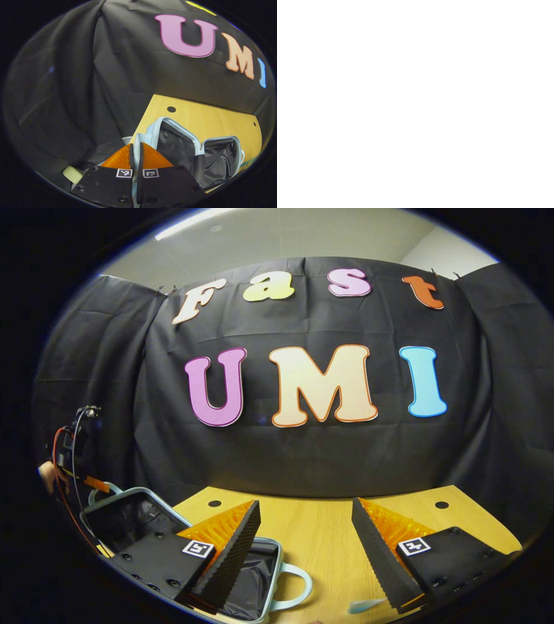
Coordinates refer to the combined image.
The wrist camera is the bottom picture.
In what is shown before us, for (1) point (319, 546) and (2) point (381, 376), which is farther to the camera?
(2) point (381, 376)

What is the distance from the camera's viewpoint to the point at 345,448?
601 mm

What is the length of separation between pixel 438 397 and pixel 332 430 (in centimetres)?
45.7

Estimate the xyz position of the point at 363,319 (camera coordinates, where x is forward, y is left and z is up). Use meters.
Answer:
(0.569, -0.317, 0.437)

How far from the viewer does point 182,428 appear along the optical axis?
0.724 metres

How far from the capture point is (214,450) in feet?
2.289

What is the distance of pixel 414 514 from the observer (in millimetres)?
402

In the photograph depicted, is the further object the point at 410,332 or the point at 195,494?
the point at 195,494

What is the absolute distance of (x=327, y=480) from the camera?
62.4 centimetres

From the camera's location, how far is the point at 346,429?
1.960ft

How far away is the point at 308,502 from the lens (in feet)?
2.031

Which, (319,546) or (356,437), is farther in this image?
(356,437)

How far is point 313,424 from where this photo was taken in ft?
2.020

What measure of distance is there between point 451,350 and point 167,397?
1266 millimetres

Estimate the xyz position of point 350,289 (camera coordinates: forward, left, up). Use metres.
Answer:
(0.574, -0.283, 0.629)

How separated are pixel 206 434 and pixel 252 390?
0.904ft

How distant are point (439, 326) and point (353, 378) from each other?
0.542 m
